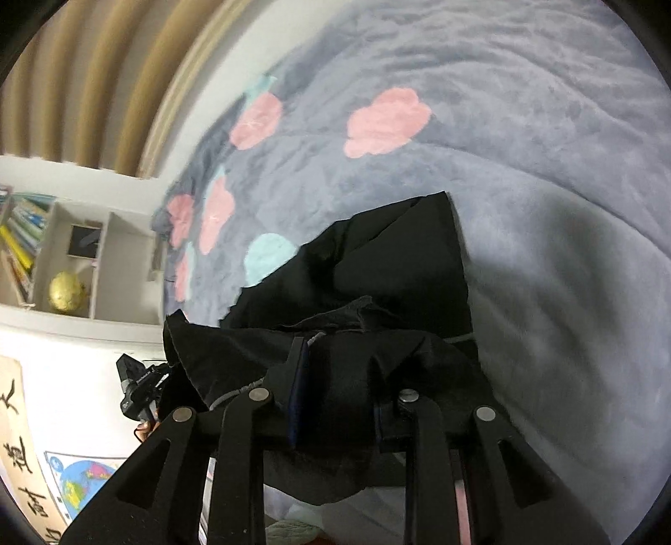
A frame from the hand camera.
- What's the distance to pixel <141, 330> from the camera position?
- 93.2 centimetres, roughly.
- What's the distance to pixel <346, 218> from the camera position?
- 32.7 centimetres, roughly.
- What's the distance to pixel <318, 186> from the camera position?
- 37.8 centimetres, roughly.
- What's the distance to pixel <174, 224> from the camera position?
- 101.2 centimetres, roughly.
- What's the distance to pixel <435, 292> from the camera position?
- 21.8 centimetres, roughly.
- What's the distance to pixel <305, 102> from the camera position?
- 44.4 centimetres, roughly.
